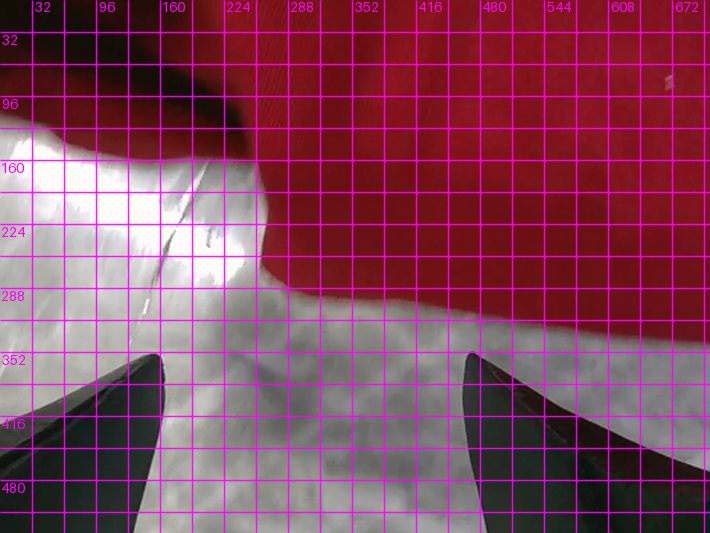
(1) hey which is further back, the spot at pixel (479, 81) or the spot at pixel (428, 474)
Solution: the spot at pixel (428, 474)
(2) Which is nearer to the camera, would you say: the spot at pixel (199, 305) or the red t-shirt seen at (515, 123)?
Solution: the red t-shirt seen at (515, 123)
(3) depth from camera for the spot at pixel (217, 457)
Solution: about 18.0 cm
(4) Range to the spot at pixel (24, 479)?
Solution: about 8.0 cm
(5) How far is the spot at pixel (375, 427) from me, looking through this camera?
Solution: about 17.4 cm
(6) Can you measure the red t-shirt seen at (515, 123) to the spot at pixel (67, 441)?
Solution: about 11.4 cm
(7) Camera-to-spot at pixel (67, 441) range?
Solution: about 9.3 cm
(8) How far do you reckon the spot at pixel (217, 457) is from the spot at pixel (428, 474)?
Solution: about 6.6 cm
